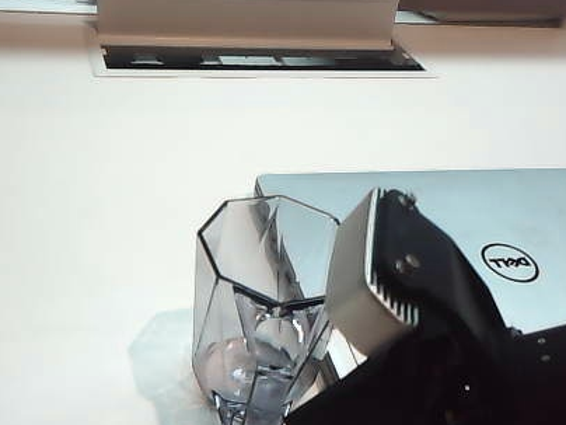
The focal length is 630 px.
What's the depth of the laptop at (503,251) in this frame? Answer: Approximately 0.475m.
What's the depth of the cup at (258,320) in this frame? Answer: Approximately 0.279m.
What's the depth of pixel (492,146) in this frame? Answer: Approximately 0.642m.
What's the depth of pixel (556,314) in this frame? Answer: Approximately 0.432m.
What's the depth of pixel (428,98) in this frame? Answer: Approximately 0.703m.
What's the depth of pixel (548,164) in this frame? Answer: Approximately 0.633m.
